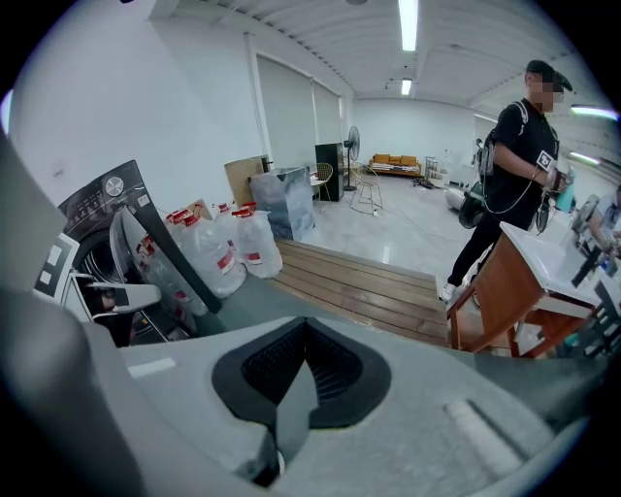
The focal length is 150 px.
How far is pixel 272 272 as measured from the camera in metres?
1.01

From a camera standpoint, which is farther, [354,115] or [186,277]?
[354,115]

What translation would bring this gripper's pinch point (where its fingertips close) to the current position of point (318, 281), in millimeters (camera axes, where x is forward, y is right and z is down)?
(881, 80, 199)

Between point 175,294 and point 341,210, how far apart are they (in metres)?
2.33

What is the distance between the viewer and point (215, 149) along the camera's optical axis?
1084mm

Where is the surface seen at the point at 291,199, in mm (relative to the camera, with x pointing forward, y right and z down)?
(1417, -166, -462)

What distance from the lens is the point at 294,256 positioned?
1.28m

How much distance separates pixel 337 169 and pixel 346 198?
658 mm

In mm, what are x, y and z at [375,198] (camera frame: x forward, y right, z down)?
(2669, 1347, -935)

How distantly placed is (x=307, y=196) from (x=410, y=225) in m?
1.48

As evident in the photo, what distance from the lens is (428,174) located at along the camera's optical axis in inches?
139.67

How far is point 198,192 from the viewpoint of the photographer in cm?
107.8

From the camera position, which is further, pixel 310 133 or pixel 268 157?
pixel 310 133

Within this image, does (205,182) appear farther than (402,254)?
No

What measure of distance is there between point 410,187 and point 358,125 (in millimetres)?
2800

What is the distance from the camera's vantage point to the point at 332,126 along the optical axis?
3.19 m

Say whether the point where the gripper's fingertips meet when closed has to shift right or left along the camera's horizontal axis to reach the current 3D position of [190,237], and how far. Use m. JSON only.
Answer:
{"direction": "left", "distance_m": 0.560}

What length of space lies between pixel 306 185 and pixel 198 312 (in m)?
1.51

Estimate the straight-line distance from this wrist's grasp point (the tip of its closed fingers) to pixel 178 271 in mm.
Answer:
681

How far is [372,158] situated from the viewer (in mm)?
4414

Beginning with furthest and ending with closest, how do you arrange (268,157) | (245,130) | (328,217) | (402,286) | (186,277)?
(328,217)
(268,157)
(245,130)
(402,286)
(186,277)

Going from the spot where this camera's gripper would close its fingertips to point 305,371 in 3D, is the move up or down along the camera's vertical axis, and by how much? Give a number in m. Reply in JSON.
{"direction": "down", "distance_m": 0.455}

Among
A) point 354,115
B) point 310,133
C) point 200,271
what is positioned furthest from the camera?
point 354,115

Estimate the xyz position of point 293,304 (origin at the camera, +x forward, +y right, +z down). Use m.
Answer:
(0.769, -0.081, 0.324)

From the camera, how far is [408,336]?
59.5cm

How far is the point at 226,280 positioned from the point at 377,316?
2.913 ft

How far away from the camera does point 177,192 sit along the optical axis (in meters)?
0.92
